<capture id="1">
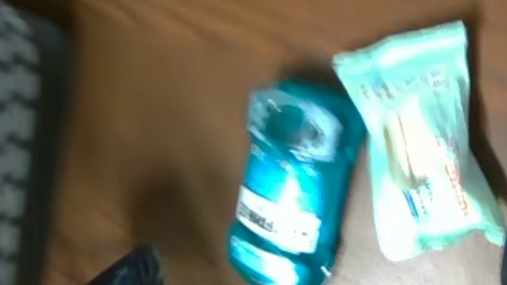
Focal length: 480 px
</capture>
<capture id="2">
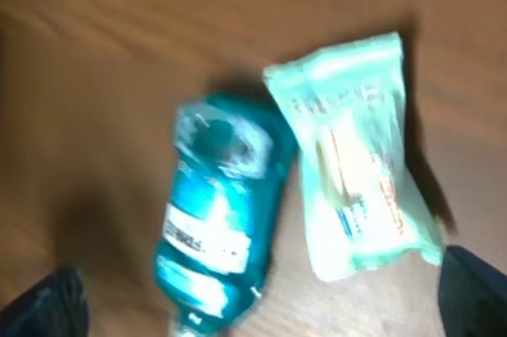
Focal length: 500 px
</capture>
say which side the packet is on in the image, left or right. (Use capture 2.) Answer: right
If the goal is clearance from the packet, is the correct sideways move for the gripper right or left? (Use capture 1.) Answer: left
